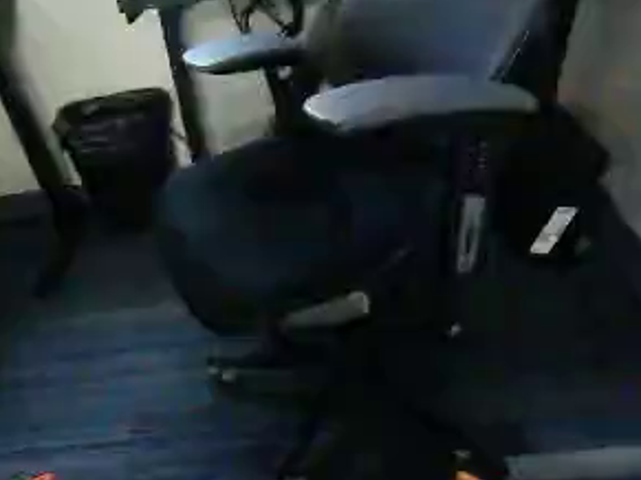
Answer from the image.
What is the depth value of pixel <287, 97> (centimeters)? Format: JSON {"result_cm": 112.0}
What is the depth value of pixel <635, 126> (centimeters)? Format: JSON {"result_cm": 157.9}
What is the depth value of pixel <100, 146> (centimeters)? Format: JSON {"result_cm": 172.8}
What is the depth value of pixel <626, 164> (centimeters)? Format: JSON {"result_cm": 161.0}
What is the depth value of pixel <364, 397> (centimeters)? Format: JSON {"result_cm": 122.4}
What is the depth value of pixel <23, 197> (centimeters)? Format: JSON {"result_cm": 201.4}
